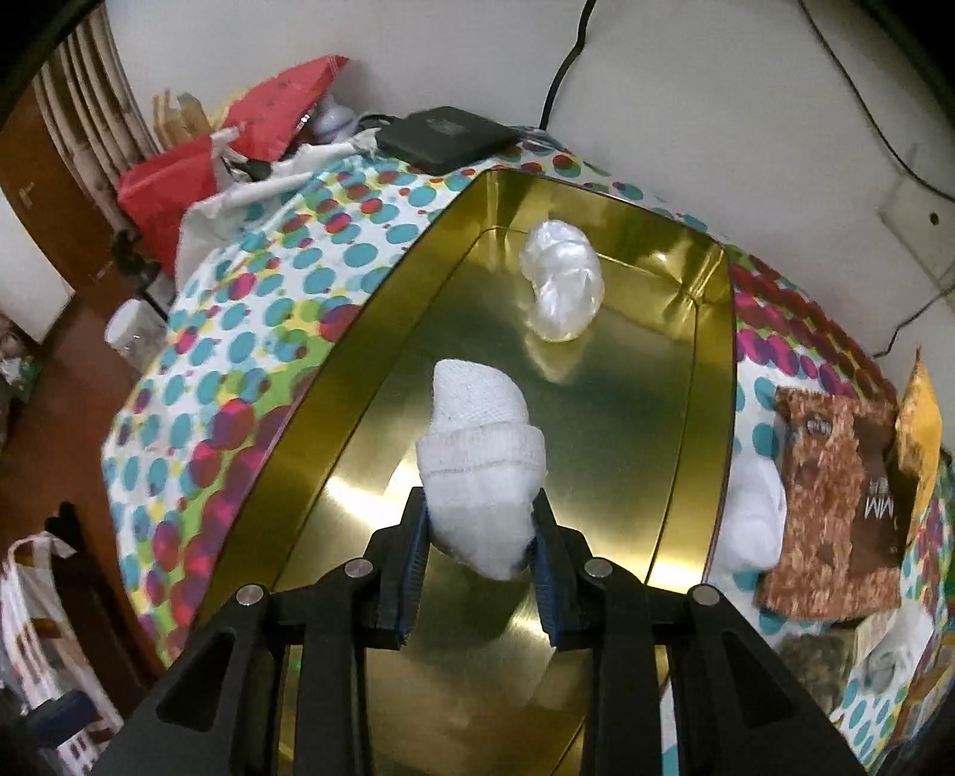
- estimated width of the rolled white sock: 4.0 centimetres
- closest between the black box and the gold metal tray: The gold metal tray
